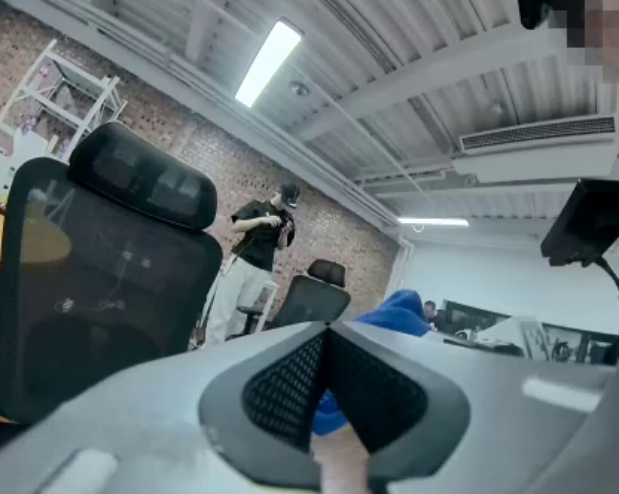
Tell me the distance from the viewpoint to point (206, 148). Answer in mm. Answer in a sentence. The estimated depth of point (206, 148) from the camera is 2558 mm.
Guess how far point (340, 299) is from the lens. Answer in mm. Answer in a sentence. From the viewpoint of this photo, point (340, 299) is 1687 mm away.
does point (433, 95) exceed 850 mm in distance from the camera Yep
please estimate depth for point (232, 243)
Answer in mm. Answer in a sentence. The estimated depth of point (232, 243) from the camera is 2966 mm.
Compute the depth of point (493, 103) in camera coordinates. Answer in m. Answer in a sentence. The distance from the camera to point (493, 103) is 1.356 m.
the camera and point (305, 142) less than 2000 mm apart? Nope
